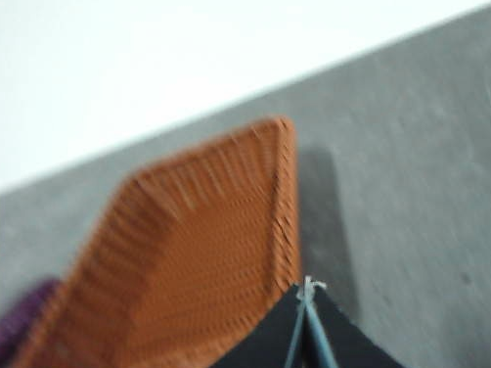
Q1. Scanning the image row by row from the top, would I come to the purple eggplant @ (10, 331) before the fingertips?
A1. no

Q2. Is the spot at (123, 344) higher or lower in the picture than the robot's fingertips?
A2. lower

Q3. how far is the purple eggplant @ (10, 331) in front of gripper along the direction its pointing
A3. 8.4 in

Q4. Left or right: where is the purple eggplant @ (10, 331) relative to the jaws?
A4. left

